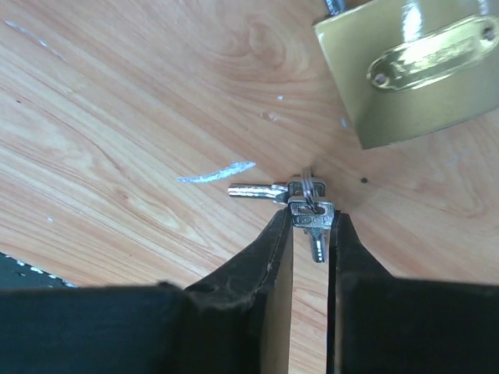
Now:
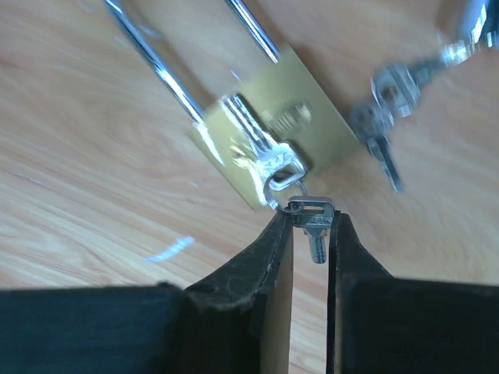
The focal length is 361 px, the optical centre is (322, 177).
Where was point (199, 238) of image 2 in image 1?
[261, 164]
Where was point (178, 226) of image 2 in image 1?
[239, 144]
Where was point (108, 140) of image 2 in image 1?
[172, 8]
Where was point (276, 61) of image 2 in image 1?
out of view
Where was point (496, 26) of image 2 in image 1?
out of view
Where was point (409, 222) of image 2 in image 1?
out of view
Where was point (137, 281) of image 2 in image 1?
[164, 202]
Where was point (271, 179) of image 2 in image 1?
moved
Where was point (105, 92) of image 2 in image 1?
out of view
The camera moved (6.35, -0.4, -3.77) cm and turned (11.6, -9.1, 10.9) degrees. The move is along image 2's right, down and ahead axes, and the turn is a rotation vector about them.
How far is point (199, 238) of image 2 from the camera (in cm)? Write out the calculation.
Match in image 1: (261, 164)
Lens distortion: small
Without the rotation = (261, 164) rotated by (-11.6, 9.1, -10.9) degrees = (324, 243)
Disparity in x = 324 - 199 = 125 px
Pixels from centre = 324 - 322 = 2 px
Depth = (focal length * move right - pixels from centre * move ahead) / disparity = (361 * 6.35 - 2 * (-3.77)) / 125 = (2292.35 - (-7.54)) / 125 = 2299.89 / 125 = 18.4 cm
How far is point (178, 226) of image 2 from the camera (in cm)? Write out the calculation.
Match in image 1: (239, 144)
Lens distortion: small
Without the rotation = (239, 144) rotated by (-11.6, 9.1, -10.9) degrees = (300, 228)
Disparity in x = 300 - 178 = 122 px
Pixels from centre = 300 - 322 = -22 px
Depth = (focal length * move right - pixels from centre * move ahead) / disparity = (361 * 6.35 - (-22) * (-3.77)) / 122 = (2292.35 - 82.94) / 122 = 2209.41 / 122 = 18.1 cm
